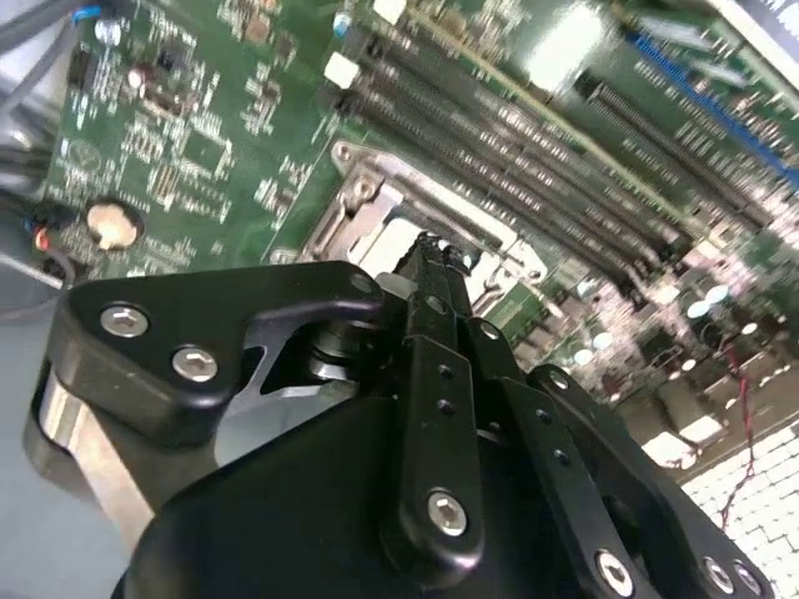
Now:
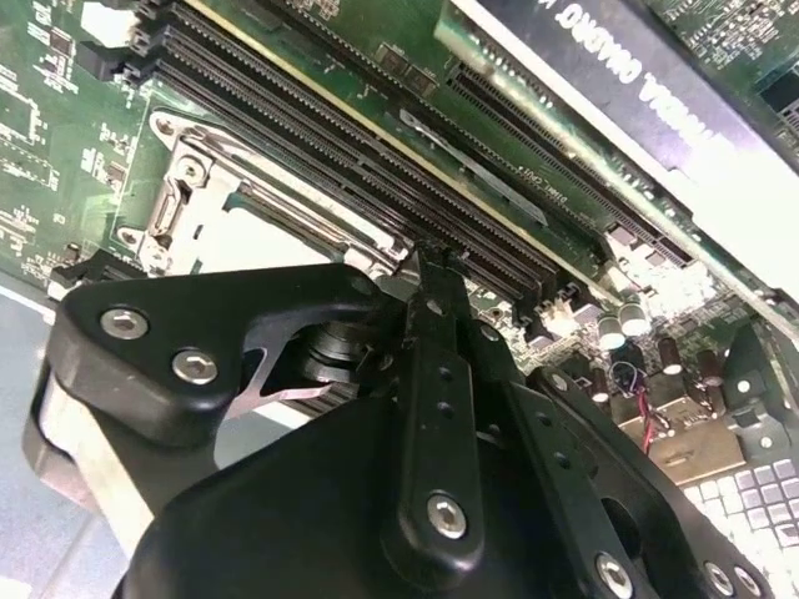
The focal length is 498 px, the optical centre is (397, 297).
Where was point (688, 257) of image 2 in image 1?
[760, 225]
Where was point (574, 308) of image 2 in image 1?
[679, 275]
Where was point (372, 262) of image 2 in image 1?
[499, 262]
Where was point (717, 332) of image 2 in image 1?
[777, 295]
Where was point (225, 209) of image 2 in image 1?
[385, 222]
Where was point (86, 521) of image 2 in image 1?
hidden
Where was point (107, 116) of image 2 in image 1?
[292, 150]
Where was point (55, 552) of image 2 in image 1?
hidden
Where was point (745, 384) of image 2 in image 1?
out of view
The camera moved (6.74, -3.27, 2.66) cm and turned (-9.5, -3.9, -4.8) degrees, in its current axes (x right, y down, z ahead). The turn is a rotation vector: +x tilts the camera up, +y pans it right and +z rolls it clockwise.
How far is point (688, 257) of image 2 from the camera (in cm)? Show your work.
In image 1: (760, 225)
Lens distortion: small
With the camera's turn undone = (760, 225) rotated by (9.5, 3.9, 4.8) degrees = (838, 167)
Parallax in x = 838 - 688 = 150 px
Pixels from centre = 838 - 397 = 441 px
Depth = (focal length * move right - pixels from centre * move ahead) / parallax = (498 * 6.74 - 441 * 2.66) / 150 = (3356.52 - 1173.06) / 150 = 2183.46 / 150 = 14.6 cm
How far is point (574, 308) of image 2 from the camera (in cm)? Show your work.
In image 1: (679, 275)
Lens distortion: small
With the camera's turn undone = (679, 275) rotated by (9.5, 3.9, 4.8) degrees = (736, 215)
Parallax in x = 736 - 574 = 162 px
Pixels from centre = 736 - 397 = 339 px
Depth = (focal length * move right - pixels from centre * move ahead) / parallax = (498 * 6.74 - 339 * 2.66) / 162 = (3356.52 - 901.74) / 162 = 2454.78 / 162 = 15.2 cm
